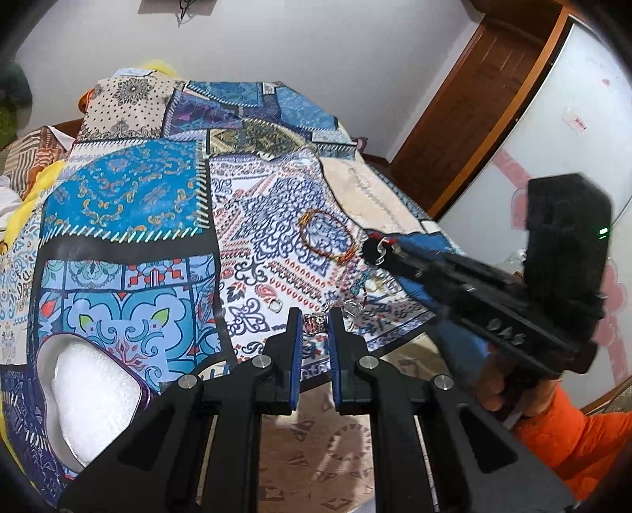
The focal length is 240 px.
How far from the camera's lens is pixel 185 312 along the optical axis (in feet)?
0.580

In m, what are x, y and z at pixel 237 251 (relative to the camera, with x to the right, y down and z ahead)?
(-0.069, -0.003, 0.204)

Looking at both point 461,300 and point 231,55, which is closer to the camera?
point 461,300

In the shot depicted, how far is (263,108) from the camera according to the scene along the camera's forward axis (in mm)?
631

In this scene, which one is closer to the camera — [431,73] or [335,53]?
[335,53]

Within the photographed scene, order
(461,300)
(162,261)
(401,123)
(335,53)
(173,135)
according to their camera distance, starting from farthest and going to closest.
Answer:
(401,123)
(335,53)
(173,135)
(162,261)
(461,300)

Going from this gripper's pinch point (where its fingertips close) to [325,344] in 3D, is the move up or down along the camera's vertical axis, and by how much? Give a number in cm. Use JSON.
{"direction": "down", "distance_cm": 2.8}

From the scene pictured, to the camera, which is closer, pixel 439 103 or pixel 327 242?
pixel 327 242

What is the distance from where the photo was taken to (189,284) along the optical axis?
0.194 metres

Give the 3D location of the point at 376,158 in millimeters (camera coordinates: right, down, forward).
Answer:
(593, -953, 2227)

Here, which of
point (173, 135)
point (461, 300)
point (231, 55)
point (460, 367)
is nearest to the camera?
point (461, 300)

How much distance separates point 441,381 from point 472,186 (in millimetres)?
1352

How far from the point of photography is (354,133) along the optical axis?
1865 millimetres

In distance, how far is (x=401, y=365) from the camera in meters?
0.153

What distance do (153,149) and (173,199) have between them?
15.7 cm

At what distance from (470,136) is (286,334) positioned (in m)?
2.015

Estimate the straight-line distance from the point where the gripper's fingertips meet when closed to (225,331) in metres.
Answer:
0.066

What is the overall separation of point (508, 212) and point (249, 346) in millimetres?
1278

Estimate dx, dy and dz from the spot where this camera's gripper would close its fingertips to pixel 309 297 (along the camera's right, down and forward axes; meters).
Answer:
(-0.005, 0.000, 0.063)

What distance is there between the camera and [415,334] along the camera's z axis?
0.178 metres

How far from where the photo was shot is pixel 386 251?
0.142m

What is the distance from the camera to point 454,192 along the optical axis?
114.2 cm

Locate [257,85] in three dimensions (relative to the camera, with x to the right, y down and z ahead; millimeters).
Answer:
(-205, -586, 677)

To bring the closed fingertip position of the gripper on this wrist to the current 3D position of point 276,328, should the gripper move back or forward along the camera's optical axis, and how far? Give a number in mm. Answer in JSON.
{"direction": "forward", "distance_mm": 33}

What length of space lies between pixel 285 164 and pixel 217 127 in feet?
0.760

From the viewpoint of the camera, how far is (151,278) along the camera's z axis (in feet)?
0.596

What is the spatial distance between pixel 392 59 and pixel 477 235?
4.656 feet
